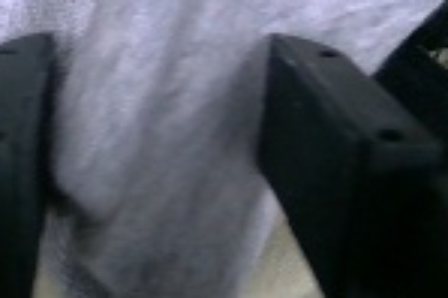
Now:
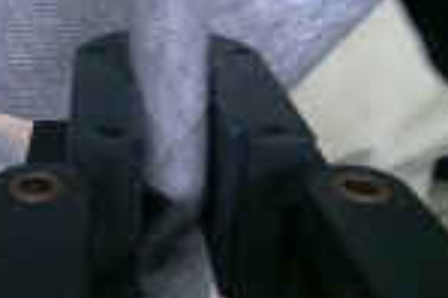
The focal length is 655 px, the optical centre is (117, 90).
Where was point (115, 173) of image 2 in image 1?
on the gripper
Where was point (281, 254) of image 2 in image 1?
on the gripper
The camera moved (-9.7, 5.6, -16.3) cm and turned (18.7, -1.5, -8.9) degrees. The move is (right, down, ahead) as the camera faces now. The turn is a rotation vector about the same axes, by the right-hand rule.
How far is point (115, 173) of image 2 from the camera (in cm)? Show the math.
Match in image 1: it moves with the camera, so can't triangulate
Depth by eye ≈ 8.0 cm
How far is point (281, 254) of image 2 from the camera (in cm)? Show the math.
Match in image 1: it moves with the camera, so can't triangulate
Depth by eye ≈ 8.3 cm
